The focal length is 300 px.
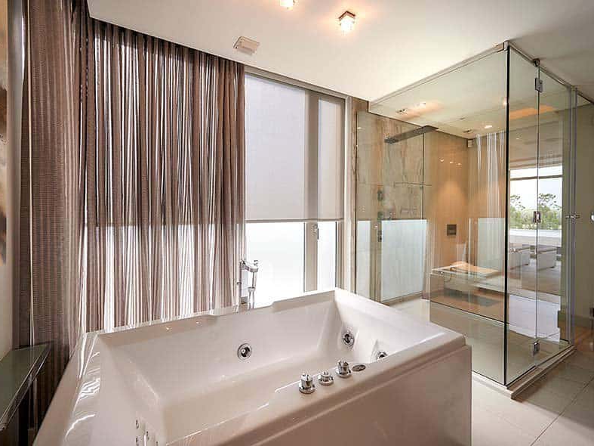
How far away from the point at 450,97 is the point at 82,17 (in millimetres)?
2767

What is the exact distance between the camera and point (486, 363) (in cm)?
229

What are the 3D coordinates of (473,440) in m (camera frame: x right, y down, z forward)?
(1.01, 1.24, 1.71)

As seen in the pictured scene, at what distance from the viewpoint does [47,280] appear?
1.38 meters

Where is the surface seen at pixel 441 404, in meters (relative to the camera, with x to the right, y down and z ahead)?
(0.67, 0.84, 1.39)

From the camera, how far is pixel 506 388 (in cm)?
213

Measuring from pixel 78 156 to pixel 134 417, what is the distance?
5.17 feet

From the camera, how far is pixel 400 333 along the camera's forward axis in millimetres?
1777

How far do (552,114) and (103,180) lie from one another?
364 centimetres

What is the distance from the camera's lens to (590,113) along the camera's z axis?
10.4 feet

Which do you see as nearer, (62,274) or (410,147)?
(62,274)

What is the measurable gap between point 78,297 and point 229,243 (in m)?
1.05

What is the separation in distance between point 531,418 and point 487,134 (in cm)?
196

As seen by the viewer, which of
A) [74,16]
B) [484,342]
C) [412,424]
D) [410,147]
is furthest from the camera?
[410,147]

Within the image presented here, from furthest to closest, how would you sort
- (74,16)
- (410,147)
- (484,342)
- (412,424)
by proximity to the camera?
(410,147)
(484,342)
(74,16)
(412,424)

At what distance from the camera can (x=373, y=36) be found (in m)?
2.05

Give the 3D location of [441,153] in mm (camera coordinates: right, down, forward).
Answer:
(1275, -612, 2643)

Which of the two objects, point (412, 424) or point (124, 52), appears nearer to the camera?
point (412, 424)

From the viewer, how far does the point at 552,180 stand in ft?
8.50

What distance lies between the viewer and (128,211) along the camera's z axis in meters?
2.11

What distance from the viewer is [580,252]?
10.1ft

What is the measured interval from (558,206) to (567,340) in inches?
50.0
